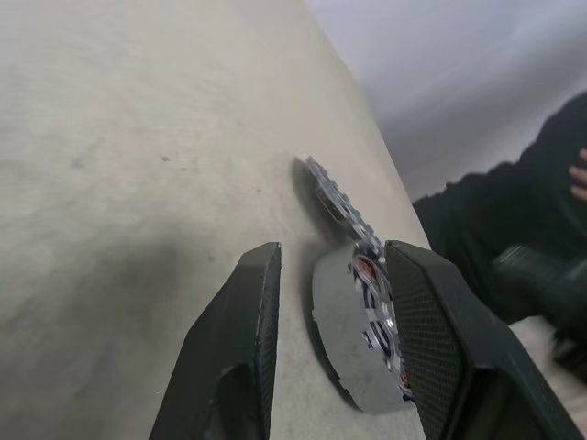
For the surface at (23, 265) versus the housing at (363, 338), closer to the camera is the surface at (23, 265).
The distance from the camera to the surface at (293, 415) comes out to 5.1 inches.
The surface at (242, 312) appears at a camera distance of 2.8 inches.
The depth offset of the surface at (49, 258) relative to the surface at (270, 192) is -4.6 inches.
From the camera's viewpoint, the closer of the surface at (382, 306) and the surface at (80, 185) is the surface at (80, 185).
